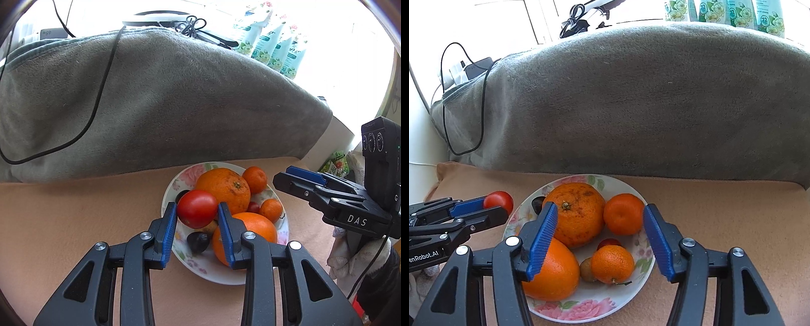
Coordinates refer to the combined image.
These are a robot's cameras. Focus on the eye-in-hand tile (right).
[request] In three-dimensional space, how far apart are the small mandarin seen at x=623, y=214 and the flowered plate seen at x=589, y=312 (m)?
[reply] roughly 0.098 metres
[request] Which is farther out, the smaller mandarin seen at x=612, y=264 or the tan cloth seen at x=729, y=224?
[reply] the tan cloth
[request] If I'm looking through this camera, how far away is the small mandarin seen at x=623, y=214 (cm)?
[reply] roughly 16.1 centimetres
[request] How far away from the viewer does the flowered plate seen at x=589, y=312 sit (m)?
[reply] roughly 0.115 metres
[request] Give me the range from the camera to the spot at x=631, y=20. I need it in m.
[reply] roughly 0.675 metres
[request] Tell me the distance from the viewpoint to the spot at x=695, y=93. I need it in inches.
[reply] roughly 5.3 inches
